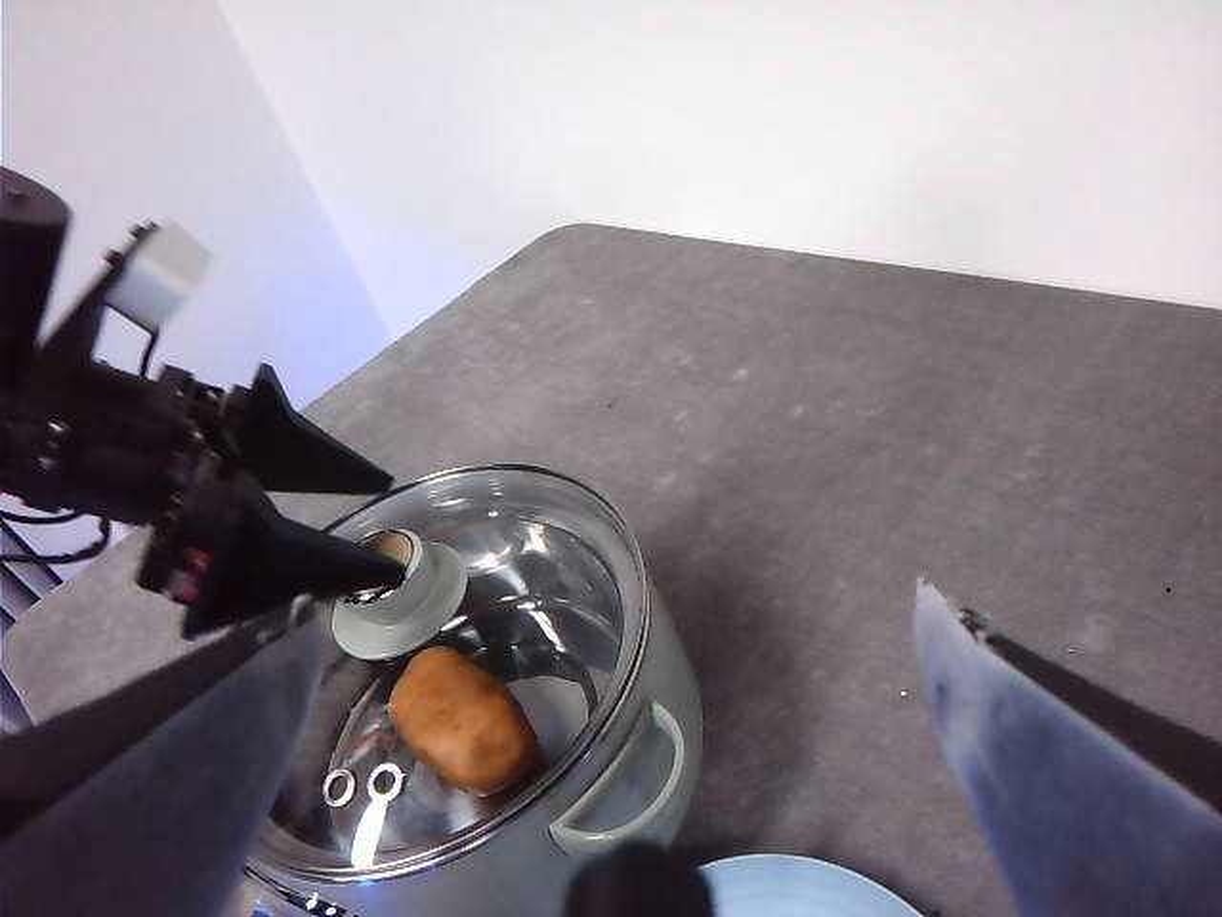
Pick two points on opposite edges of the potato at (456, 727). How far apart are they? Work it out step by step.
True size ≈ 5.6 cm
Opposite edges: (419, 757), (507, 687)
Size in the image = √((507 − 419)² + (757 − 687)²) = 112 px
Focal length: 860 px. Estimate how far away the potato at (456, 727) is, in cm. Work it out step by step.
Depth = focal length × true size / size in the image = 860 × 5.6 / 112 = 43.0 cm
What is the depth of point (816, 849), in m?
0.453
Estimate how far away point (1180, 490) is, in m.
0.561
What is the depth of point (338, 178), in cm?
145.5
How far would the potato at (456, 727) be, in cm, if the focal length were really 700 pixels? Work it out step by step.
Depth = focal length × true size / size in the image = 700 × 5.6 / 112 = 35.0 cm
